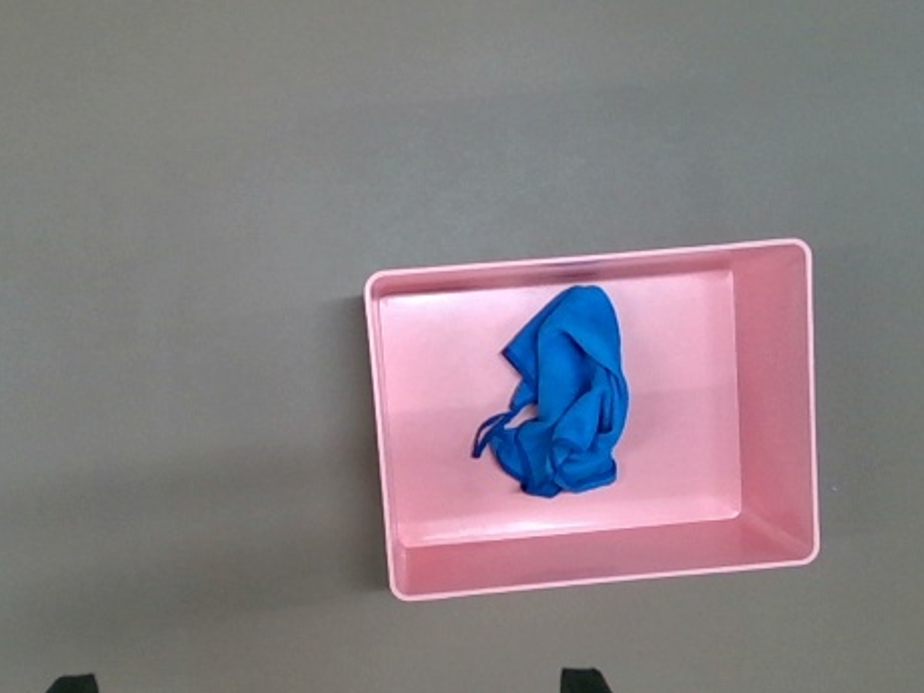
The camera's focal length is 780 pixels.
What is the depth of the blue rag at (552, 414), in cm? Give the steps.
Physical size ≈ 17.2 cm
Edges: (538, 495), (575, 288)
Size in pixels = √((575 - 538)² + (495 - 288)²) = 210 px
Depth = focal length · physical size / size in pixels = 780 · 17.2 / 210 = 63.9 cm
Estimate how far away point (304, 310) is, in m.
0.643
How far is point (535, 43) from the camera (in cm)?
62.1
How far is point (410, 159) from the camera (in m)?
0.631
